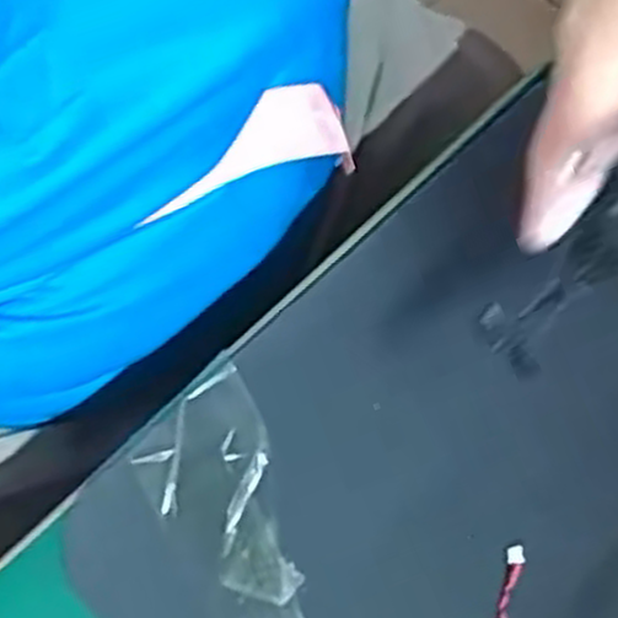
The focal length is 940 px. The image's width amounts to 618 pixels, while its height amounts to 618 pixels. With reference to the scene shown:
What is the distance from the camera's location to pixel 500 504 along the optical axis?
302 mm

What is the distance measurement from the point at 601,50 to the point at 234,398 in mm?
156

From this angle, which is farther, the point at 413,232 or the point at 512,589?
the point at 413,232

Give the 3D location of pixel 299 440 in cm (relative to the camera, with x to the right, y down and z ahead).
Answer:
(-0.3, 4.3, 30.8)

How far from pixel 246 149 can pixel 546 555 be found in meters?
0.18

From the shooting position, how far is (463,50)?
0.52 m

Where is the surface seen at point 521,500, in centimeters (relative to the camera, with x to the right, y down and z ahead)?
(6.9, 6.2, 30.3)

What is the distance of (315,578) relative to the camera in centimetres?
29.6

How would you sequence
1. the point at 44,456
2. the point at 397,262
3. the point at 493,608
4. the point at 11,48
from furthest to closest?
the point at 44,456, the point at 397,262, the point at 493,608, the point at 11,48

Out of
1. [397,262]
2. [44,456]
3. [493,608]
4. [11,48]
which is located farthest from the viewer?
[44,456]

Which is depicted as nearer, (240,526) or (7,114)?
(7,114)

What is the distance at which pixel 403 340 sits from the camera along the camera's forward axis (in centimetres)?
32.0

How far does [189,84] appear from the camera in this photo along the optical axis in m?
0.28

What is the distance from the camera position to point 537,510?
11.89 inches

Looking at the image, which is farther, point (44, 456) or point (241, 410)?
point (44, 456)

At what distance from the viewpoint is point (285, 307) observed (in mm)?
325

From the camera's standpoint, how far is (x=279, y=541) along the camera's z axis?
300 millimetres

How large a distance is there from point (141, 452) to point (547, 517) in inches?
5.25

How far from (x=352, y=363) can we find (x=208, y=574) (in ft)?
0.28

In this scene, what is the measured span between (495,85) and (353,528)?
29.9 cm

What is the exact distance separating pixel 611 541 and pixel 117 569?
0.522 feet

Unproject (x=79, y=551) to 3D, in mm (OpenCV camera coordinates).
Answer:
(-74, 78, 300)

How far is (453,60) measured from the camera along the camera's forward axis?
0.52 meters
